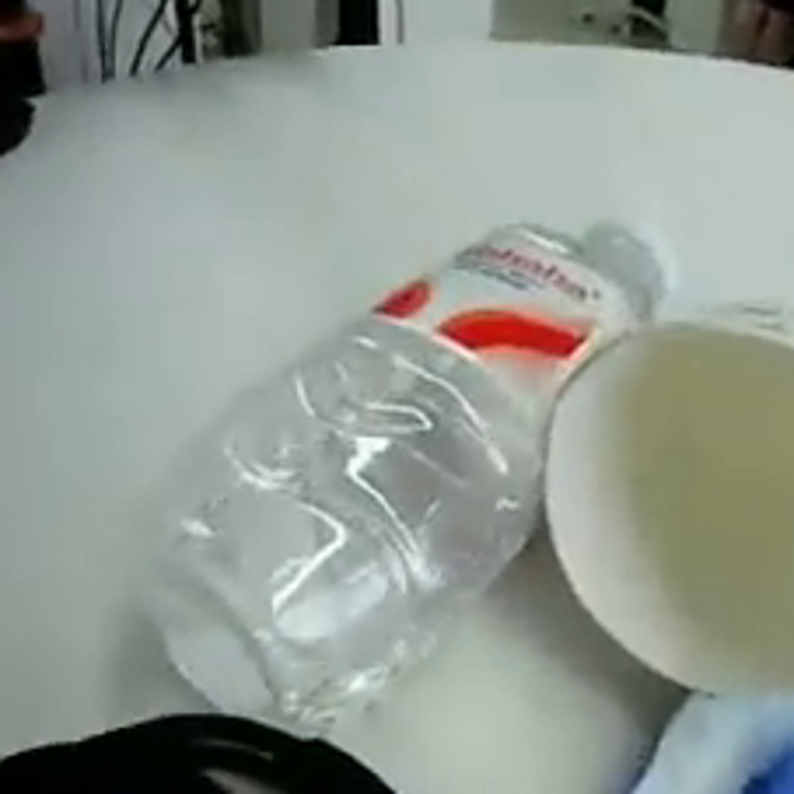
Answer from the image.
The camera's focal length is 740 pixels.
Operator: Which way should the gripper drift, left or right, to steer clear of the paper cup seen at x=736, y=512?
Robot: left
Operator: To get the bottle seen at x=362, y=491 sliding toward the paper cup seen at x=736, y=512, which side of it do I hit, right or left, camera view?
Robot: left
